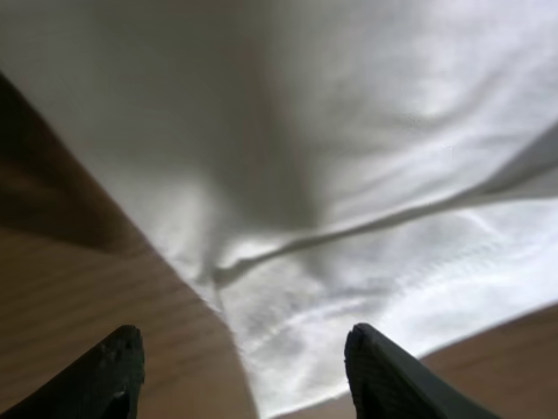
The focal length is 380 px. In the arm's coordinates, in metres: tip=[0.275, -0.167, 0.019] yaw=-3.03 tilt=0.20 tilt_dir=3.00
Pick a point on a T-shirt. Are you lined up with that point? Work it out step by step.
T-shirt: pixel (359, 151)
Spot straight below the gripper: (224, 270)
Gap right in the image ≈ 0.039 m
Gap up in the image ≈ 0.038 m
Image right, in the arm's axes = (cos(yaw), sin(yaw)) = (cos(-3.03), sin(-3.03)) = (-0.994, -0.111)
Image up, in the arm's axes = (-sin(yaw), cos(yaw)) = (0.111, -0.994)
Move = gap right × image right + gap up × image up = 0.039 × (-0.994, -0.111) + 0.038 × (0.111, -0.994) = (-0.035, -0.042) m
Target = tip + move = (0.275, -0.167) + (-0.035, -0.042) = (0.240, -0.209) m
Length of the move = √((-0.035)² + (-0.042)²) = 0.055 m
Lined up (within 0.02 m)? 0.055 ≥ 0.02, so no
